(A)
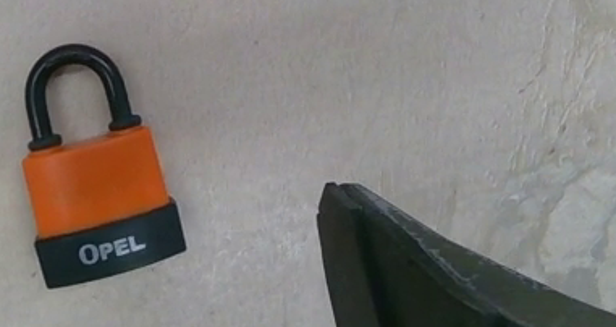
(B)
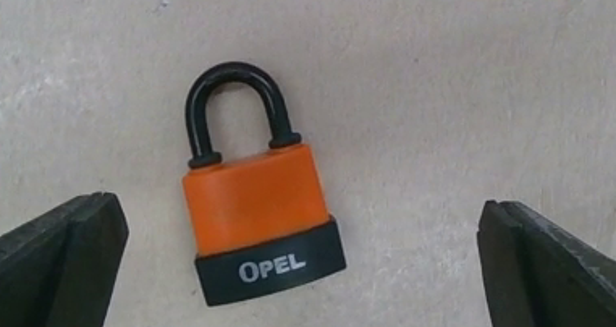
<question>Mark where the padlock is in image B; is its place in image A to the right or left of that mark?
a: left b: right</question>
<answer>a</answer>
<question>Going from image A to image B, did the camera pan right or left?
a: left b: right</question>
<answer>a</answer>
